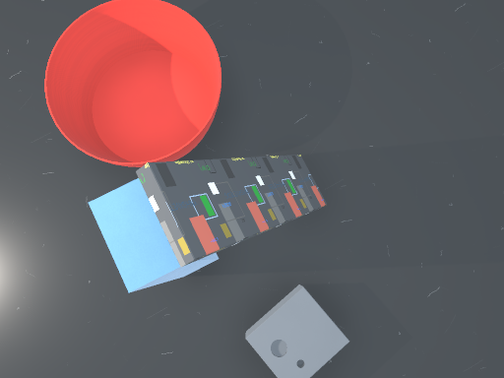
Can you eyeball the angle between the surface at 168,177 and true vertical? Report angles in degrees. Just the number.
30
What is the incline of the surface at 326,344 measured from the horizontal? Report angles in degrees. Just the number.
0
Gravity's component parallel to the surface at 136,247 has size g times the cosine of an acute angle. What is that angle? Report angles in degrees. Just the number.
90
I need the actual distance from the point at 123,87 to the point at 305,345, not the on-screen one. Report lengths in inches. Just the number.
12
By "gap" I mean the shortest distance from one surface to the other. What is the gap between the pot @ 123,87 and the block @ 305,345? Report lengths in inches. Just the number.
6
